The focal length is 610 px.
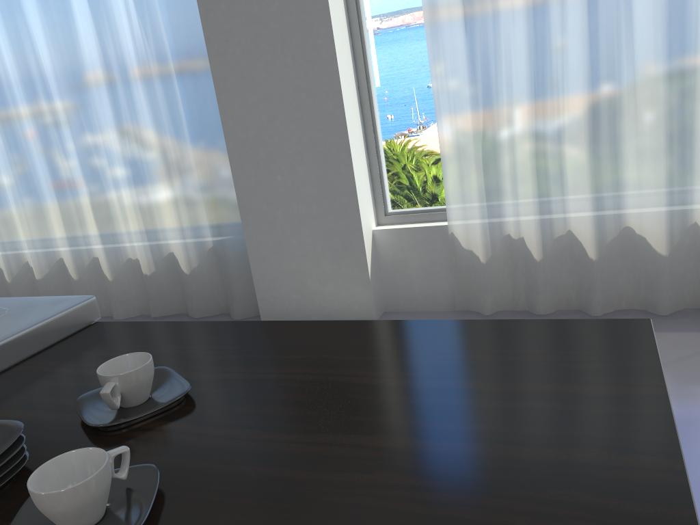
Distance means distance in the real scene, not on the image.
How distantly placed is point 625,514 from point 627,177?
2641 millimetres

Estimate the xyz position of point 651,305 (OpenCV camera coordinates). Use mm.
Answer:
(1469, 208, 2958)

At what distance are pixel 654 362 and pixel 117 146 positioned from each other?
142 inches

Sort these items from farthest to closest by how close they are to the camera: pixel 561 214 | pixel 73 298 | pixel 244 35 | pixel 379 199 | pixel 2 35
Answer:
pixel 2 35 > pixel 379 199 > pixel 244 35 > pixel 561 214 > pixel 73 298

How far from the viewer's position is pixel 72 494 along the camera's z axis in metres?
0.59

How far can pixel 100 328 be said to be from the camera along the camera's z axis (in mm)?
1276

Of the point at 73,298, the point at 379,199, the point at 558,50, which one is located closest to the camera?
the point at 73,298

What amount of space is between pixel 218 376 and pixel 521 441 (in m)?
0.49

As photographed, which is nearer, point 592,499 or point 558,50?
point 592,499

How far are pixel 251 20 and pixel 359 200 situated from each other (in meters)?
1.10

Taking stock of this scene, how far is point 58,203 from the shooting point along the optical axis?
4082 millimetres

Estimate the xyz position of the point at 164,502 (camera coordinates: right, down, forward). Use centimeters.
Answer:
(-20, 26, 65)

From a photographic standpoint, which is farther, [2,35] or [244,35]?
[2,35]

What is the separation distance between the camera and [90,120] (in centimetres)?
384

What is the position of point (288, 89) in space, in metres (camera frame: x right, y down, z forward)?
(-0.33, -0.92, 3.22)

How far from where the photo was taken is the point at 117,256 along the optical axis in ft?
13.4

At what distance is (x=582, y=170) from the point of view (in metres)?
2.87

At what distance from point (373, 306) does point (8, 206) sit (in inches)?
111

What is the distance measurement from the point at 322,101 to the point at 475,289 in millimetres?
1284

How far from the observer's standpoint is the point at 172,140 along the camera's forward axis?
3.65 meters

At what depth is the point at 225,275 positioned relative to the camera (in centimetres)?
381

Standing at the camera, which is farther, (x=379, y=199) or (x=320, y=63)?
(x=379, y=199)

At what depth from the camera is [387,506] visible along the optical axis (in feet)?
1.94
